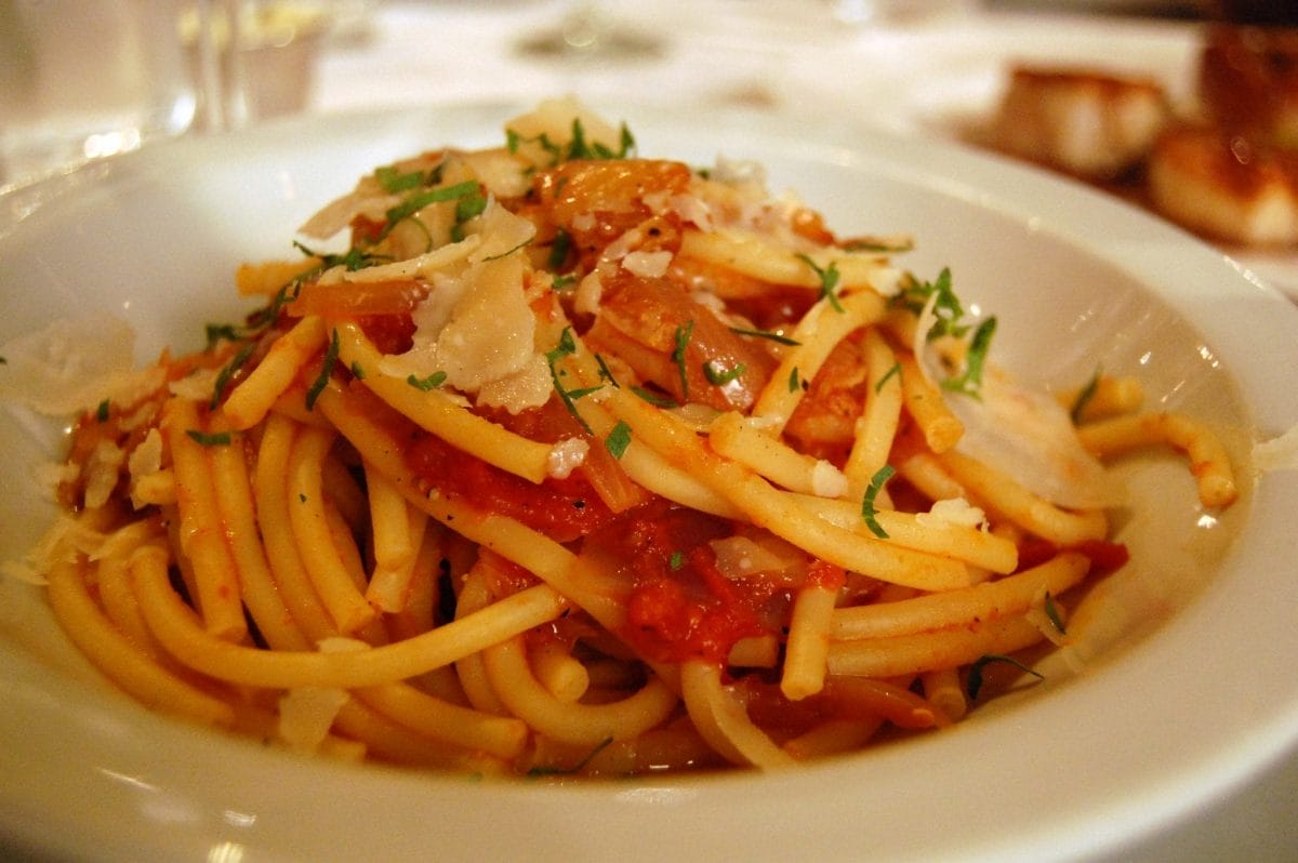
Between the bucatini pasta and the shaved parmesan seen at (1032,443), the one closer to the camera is the bucatini pasta.
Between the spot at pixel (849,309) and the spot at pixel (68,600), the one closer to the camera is the spot at pixel (68,600).
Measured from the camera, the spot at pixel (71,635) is 19.3 centimetres away.
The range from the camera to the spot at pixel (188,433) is 21.0 centimetres.
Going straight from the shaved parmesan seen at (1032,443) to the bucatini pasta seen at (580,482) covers 7.4 centimetres.
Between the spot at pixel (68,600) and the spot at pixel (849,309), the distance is 11.0 centimetres.
